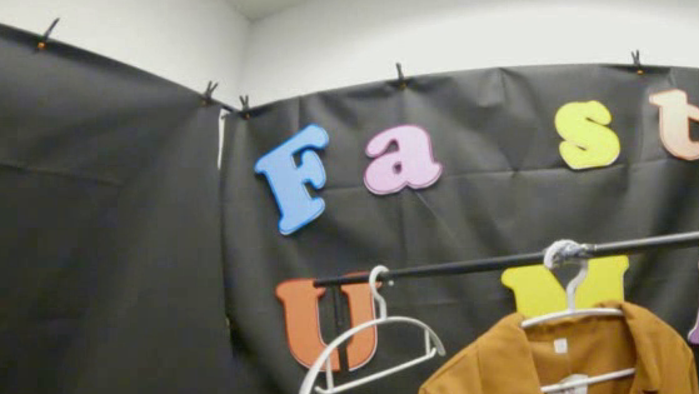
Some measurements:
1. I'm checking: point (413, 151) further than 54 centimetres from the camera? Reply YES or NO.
YES.
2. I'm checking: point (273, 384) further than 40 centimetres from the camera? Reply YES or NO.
YES.
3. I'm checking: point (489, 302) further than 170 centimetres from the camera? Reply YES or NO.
NO.
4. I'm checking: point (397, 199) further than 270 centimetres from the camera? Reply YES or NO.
NO.
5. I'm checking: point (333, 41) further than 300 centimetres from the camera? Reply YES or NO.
NO.
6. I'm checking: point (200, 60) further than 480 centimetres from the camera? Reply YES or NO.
NO.
